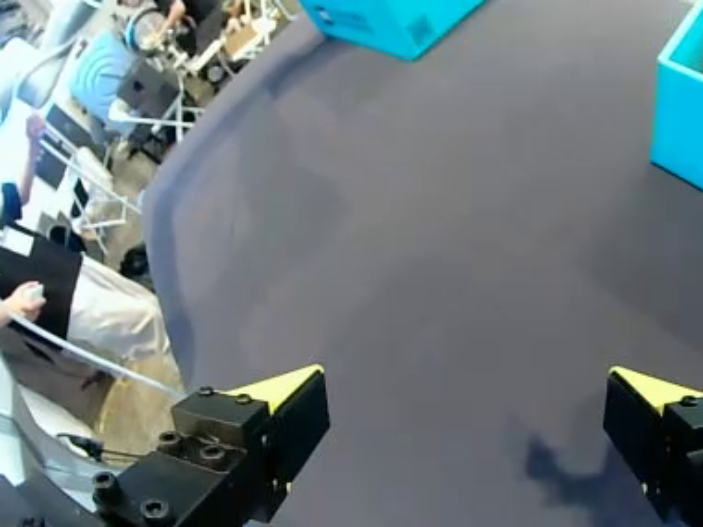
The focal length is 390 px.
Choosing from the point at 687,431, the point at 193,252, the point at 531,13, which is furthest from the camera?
the point at 193,252

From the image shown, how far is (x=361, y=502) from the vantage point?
35.8 centimetres

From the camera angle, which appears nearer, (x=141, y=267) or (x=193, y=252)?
(x=193, y=252)

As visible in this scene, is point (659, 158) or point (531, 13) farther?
point (531, 13)

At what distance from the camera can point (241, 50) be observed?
7.000 feet

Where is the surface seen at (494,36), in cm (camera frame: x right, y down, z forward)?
(20.1, -35.3, 49.6)

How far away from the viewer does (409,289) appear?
41.5 centimetres

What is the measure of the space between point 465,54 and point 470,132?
16.9 cm

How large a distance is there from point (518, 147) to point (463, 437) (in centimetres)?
32.1

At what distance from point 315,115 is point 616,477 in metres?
0.67

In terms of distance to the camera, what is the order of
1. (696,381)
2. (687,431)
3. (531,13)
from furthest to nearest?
(531,13), (696,381), (687,431)

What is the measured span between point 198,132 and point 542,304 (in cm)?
94.0

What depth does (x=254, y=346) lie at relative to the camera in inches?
20.48

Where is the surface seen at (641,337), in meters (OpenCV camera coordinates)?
(0.241, 0.071, 0.262)

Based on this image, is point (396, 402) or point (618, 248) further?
point (396, 402)

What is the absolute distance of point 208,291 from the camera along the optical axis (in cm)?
63.1

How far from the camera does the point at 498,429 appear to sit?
12.21 inches

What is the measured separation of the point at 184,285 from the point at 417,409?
1.667 feet

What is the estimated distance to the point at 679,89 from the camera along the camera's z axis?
198mm

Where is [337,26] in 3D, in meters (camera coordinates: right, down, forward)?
(-0.057, -0.467, 0.686)

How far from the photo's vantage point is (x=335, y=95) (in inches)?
25.39

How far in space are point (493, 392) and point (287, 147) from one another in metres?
0.52

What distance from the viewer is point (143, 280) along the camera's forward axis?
2.37 metres
